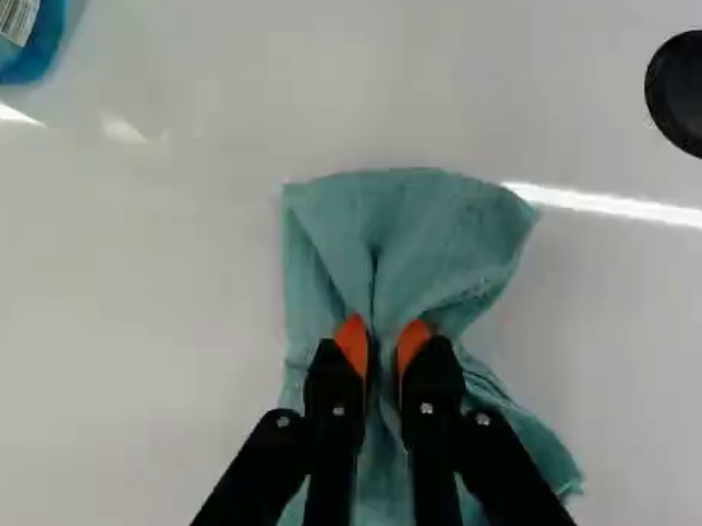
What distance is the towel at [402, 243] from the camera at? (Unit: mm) 182
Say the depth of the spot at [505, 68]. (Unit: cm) 22.3
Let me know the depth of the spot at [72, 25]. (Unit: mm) 253
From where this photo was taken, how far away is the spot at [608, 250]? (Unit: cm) 20.5
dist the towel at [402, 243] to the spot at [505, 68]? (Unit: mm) 141
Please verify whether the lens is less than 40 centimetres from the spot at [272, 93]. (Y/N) Y.
